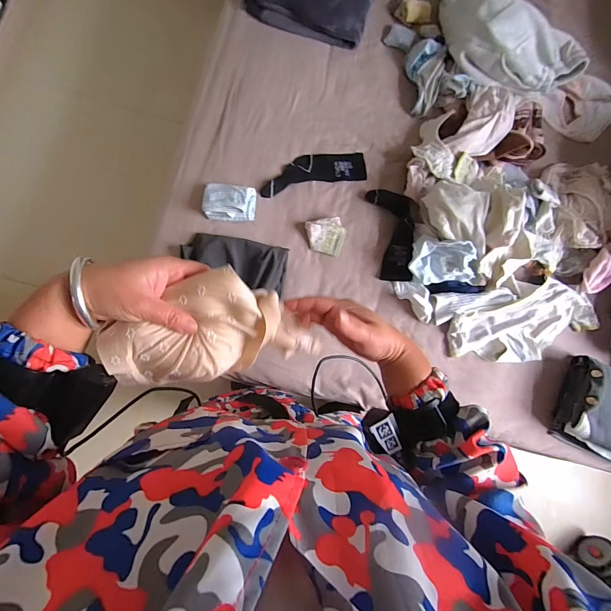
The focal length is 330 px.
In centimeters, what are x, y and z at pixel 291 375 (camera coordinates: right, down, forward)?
(-3.4, 16.8, 79.1)

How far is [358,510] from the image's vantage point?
0.21m

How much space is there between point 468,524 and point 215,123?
37.14 inches

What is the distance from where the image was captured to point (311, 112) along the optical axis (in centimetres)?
85.6

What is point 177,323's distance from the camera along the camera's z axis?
308mm

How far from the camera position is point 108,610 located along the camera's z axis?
15.3 centimetres

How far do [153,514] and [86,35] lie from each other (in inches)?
79.63

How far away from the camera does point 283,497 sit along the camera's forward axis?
19.3 cm

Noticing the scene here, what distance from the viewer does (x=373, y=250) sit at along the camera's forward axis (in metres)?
0.83

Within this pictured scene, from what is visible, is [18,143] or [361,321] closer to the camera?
[361,321]

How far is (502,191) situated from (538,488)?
1.55 m

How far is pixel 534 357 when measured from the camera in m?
0.81

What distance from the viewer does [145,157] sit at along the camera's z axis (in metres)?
1.82

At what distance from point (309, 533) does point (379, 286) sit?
67.5 cm

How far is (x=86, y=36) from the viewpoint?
145.4 centimetres

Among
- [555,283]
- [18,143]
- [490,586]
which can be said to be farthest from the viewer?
[18,143]

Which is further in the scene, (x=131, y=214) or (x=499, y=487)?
(x=131, y=214)

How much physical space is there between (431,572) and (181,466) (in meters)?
0.17

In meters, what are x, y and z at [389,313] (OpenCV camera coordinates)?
(0.209, 0.020, 0.817)

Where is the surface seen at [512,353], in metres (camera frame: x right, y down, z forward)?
(0.505, 0.117, 0.801)

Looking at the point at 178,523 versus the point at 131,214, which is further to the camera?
the point at 131,214

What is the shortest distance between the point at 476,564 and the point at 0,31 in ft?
7.00

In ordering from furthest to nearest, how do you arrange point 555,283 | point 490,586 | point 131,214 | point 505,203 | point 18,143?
point 131,214
point 18,143
point 555,283
point 505,203
point 490,586
